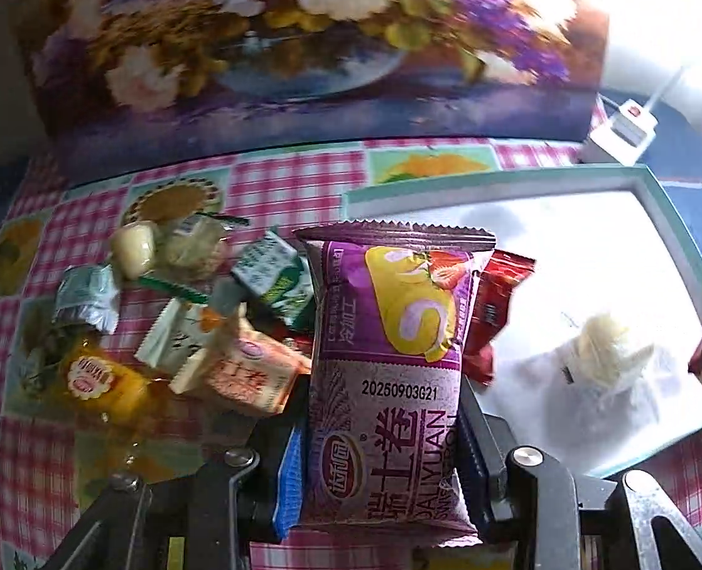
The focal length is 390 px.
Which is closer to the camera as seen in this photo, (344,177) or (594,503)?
(594,503)

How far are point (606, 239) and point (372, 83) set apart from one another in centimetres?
24.2

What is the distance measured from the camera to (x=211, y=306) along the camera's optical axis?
275mm

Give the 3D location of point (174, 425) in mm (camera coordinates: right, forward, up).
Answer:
(-123, 234, -96)

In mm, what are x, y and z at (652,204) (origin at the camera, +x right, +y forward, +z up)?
(281, 274, 76)

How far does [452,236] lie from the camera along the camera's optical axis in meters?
0.113

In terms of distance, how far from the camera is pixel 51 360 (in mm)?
263

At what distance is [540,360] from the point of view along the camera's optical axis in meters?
0.231

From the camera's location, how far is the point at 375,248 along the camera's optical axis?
0.356 ft

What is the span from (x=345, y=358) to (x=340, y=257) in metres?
0.028

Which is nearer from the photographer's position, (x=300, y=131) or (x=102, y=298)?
(x=102, y=298)

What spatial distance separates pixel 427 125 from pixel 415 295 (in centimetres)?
28.1

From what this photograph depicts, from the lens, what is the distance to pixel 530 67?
280mm

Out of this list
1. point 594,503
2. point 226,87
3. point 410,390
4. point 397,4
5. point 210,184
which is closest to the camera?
point 594,503

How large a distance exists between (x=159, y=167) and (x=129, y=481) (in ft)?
1.213

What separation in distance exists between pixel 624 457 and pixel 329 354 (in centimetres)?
23.0

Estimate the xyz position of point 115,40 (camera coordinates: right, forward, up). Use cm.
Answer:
(-22.2, 25.3, 22.3)

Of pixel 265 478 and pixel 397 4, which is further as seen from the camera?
pixel 397 4

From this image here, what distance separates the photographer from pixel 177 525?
0.213 feet

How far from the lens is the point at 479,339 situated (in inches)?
8.14

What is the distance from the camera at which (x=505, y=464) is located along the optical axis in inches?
2.93

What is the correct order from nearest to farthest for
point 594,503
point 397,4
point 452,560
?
point 594,503
point 452,560
point 397,4

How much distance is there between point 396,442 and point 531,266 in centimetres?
16.1
